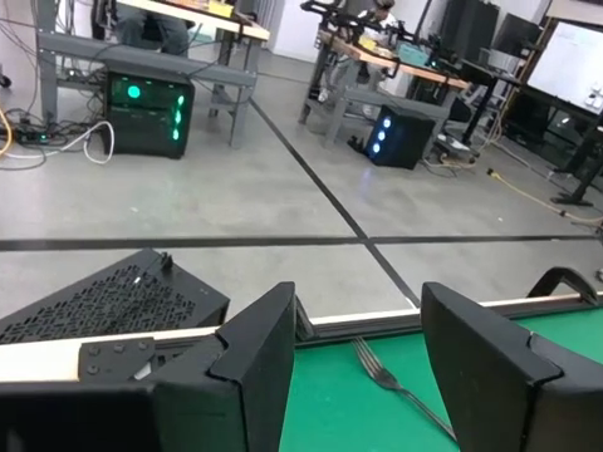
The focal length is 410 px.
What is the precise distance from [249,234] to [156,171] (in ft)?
2.462

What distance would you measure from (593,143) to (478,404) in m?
5.577

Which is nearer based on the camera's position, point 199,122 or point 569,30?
point 199,122

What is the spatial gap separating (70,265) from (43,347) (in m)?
1.451

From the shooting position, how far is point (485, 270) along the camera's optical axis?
2452 millimetres

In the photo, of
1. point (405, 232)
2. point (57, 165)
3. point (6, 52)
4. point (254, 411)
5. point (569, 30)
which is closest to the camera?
point (254, 411)

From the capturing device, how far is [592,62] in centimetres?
439.0

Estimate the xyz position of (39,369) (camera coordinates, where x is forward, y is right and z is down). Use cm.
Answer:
(34.5, -21.7, 12.0)

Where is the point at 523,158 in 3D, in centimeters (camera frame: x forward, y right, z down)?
(510.4, 286.7, -86.9)

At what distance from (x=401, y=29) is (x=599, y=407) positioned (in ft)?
11.645

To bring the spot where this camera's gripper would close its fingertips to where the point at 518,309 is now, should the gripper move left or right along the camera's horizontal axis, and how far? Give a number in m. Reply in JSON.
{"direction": "right", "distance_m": 0.339}

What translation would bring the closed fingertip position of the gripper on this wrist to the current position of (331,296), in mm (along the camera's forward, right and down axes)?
(1758, 122, 306)

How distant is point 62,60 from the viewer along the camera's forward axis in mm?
2552

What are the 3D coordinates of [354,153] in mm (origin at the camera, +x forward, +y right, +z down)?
(3577, 474, -636)

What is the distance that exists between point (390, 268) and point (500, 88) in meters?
3.491

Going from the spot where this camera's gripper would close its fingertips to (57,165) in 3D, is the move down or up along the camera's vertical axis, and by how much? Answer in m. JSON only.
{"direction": "up", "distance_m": 0.346}

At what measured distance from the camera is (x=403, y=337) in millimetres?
523

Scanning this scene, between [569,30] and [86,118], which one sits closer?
[86,118]

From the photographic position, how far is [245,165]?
110.53 inches

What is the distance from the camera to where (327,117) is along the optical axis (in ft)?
11.824

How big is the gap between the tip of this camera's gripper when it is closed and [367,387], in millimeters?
371

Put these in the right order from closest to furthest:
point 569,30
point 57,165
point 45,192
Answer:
1. point 45,192
2. point 57,165
3. point 569,30

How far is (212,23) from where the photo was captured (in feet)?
7.809

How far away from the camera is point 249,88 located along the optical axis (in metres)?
2.783

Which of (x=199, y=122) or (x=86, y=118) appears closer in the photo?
(x=86, y=118)

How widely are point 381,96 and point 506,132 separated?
10.415ft

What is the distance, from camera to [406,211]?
2.852 meters
